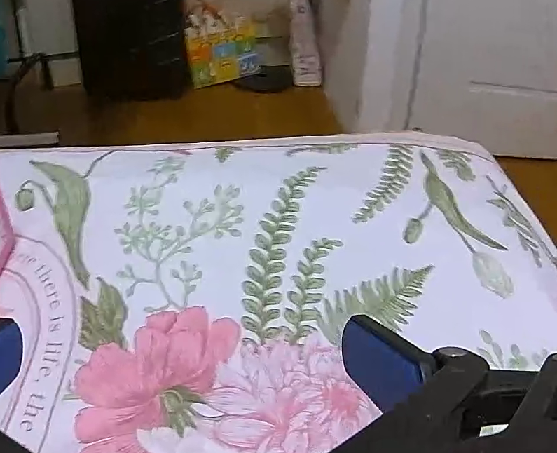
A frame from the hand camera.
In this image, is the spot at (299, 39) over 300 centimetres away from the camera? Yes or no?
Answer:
no
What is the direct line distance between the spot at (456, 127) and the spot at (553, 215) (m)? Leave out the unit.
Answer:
0.394
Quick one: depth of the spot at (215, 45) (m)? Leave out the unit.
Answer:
1.788
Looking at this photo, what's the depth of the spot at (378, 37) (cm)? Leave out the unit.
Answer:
133.1
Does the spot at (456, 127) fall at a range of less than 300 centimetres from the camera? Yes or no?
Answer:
yes
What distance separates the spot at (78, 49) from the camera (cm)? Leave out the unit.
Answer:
156.9
